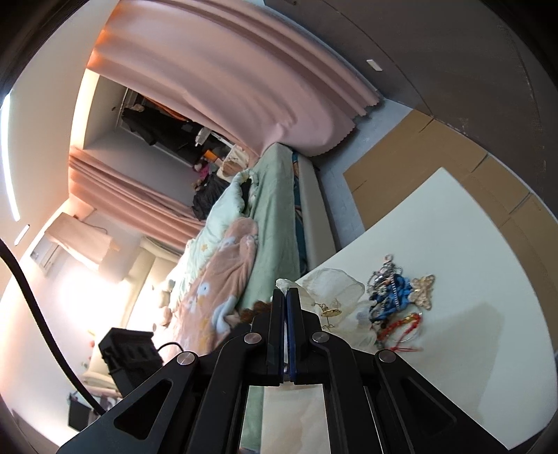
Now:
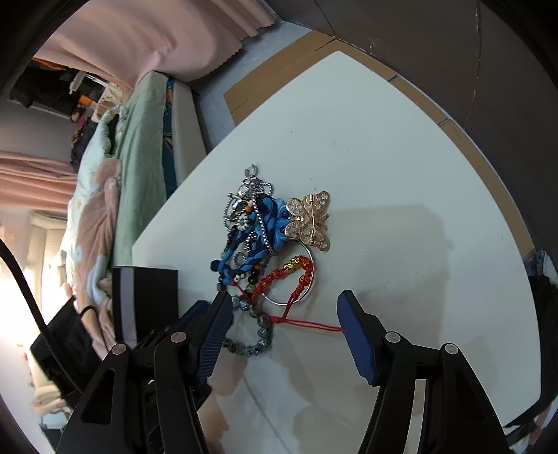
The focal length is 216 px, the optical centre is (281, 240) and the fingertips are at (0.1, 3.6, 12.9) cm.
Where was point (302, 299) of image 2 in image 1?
[410, 339]
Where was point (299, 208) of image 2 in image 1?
[417, 284]
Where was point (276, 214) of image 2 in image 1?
[404, 287]
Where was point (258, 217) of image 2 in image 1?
[393, 288]
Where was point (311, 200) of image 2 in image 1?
[424, 280]
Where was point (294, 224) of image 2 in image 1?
[413, 293]
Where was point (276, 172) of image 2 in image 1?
[404, 260]
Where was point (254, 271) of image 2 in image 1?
[385, 320]
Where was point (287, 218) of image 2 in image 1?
[409, 289]
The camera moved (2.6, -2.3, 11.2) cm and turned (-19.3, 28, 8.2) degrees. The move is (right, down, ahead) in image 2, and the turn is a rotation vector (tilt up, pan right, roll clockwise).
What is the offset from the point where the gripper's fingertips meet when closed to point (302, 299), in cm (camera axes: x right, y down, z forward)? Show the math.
Match in image 1: (410, 339)
Lens distortion: too large to triangulate
Depth by eye ~ 14.7 cm
Right of the camera = (x - centre x) * depth / focal length = (302 - 281) * 14.7 / 216 = 1.4 cm
Down from the camera = (y - centre y) * depth / focal length = (299 - 240) * 14.7 / 216 = 4.0 cm
Offset = (right, down, depth) - fingertips = (1.4, 4.0, 14.7) - (0.1, 3.6, 12.9) = (1.3, 0.4, 1.8) cm
Between the fingers? no
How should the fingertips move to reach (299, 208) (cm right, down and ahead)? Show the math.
Match in image 1: (417, 284)
Lens distortion: too large to triangulate
Depth by eye ~ 14.3 cm
Right of the camera = (x - centre x) * depth / focal length = (299 - 281) * 14.3 / 216 = 1.2 cm
Down from the camera = (y - centre y) * depth / focal length = (208 - 240) * 14.3 / 216 = -2.1 cm
Offset = (right, down, depth) - fingertips = (1.2, -2.1, 14.3) - (0.1, 3.6, 12.9) = (1.1, -5.7, 1.4) cm
Between the fingers? no
